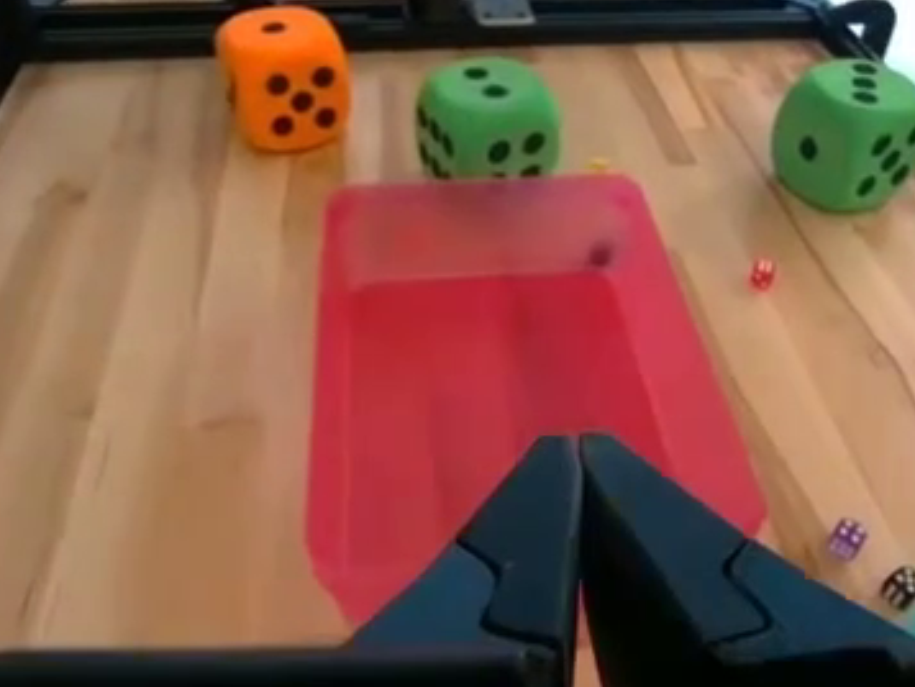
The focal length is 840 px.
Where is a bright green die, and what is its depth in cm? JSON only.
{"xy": [857, 114], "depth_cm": 54.5}
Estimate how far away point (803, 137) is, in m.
0.587
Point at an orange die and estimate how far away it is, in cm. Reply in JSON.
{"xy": [280, 52], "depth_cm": 57.7}
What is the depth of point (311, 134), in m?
0.620
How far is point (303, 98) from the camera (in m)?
0.601
